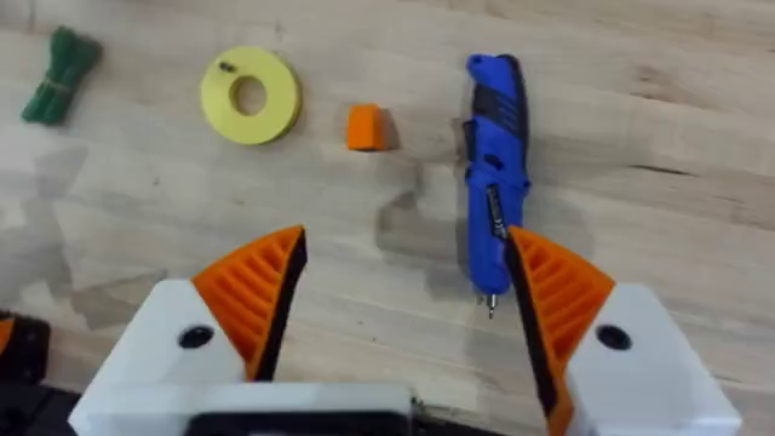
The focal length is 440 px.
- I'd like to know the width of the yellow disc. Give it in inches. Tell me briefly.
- Width-wise, the yellow disc comes in at 3.4 inches.
